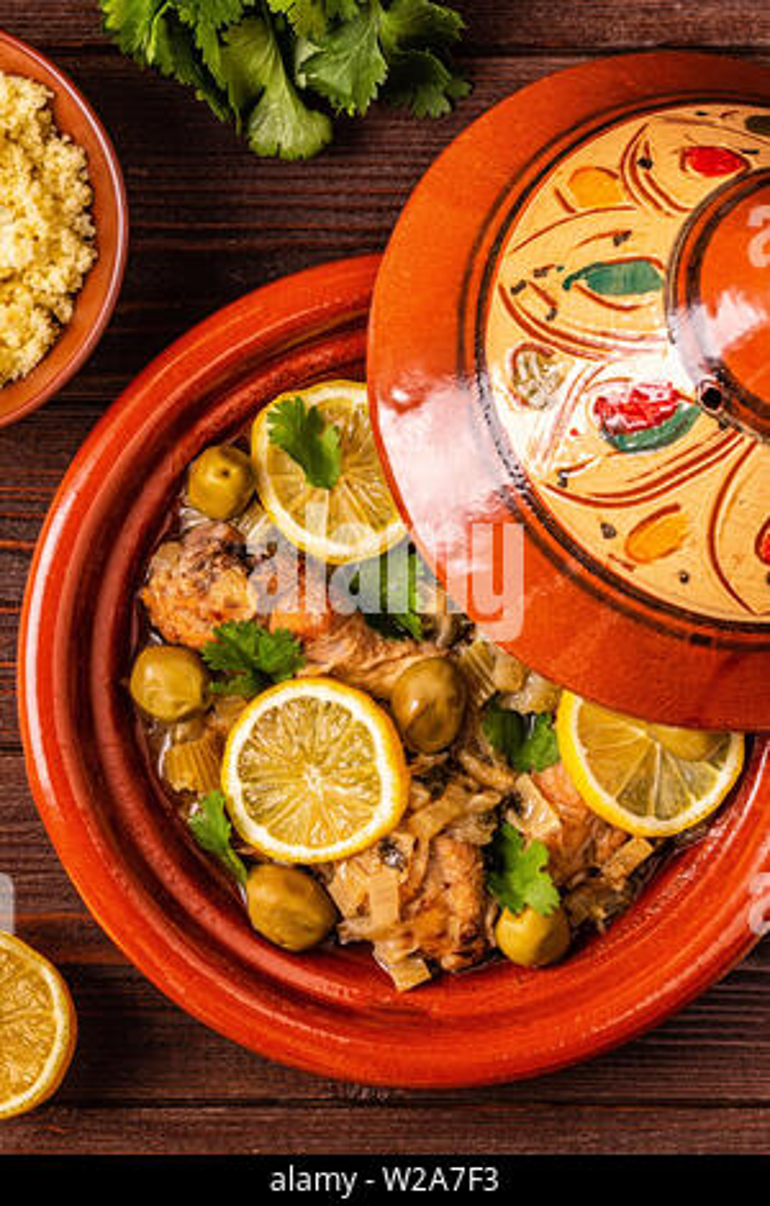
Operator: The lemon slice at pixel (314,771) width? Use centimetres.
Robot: 5.5 cm
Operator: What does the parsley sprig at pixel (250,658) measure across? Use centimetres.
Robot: 2.3 cm
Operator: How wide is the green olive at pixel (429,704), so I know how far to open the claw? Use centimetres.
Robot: 2.2 cm
